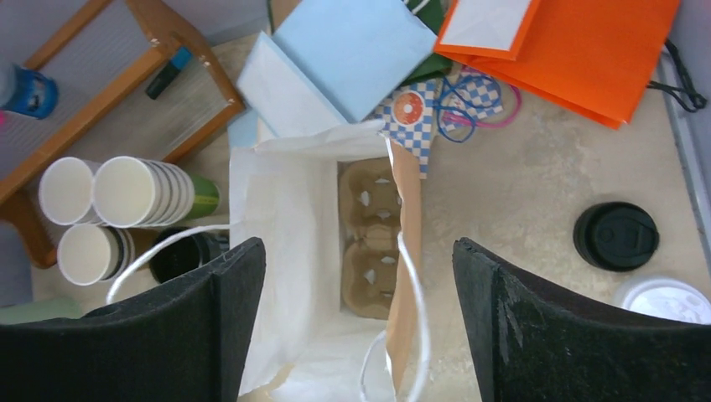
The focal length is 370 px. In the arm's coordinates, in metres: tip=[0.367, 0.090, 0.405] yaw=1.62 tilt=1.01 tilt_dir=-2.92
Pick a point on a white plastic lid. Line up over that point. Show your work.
White plastic lid: at (657, 296)
Where the gripper would land: (431, 241)
Error right in the picture ≈ 0.260 m
Error up in the picture ≈ -0.064 m
Picture right, in the arm's axes = (cos(yaw), sin(yaw)) = (cos(1.62), sin(1.62)) = (-0.049, 0.999)
Picture up, in the arm's axes = (-sin(yaw), cos(yaw)) = (-0.999, -0.049)
Move = error right · picture right + error up · picture up = 0.260 · (-0.049, 0.999) + (-0.064) · (-0.999, -0.049) = (0.051, 0.263) m
Target = tip + move = (0.367, 0.090) + (0.051, 0.263) = (0.418, 0.353) m
Length of the move = √(0.051² + 0.263²) = 0.268 m
Lined up to begin with (within 0.02 m)? 0.268 ≥ 0.02, so no
